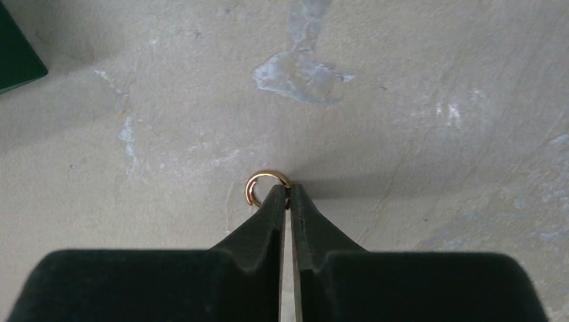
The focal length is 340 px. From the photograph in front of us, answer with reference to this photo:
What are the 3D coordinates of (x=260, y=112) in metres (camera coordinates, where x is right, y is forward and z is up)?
(-0.010, 0.137, 0.020)

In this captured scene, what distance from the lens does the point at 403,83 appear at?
12.4 cm

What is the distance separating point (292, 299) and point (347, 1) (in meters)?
0.150

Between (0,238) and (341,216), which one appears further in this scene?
(0,238)

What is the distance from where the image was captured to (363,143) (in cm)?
13.8

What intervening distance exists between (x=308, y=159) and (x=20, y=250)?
7.04 inches

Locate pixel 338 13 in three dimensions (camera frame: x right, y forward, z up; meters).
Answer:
(0.019, 0.116, 0.052)

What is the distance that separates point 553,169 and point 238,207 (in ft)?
0.445

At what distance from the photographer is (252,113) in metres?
0.138

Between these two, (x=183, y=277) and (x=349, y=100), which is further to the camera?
(x=349, y=100)

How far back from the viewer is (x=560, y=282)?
15.8 centimetres

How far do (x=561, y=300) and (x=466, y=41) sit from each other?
14.2 cm

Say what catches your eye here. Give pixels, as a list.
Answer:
- small gold ring [261,183]

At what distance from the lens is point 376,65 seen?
12.3 cm

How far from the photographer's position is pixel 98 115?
0.147m

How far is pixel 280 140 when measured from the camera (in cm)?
14.2

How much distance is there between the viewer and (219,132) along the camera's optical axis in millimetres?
144

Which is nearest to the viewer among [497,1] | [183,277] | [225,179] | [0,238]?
[183,277]
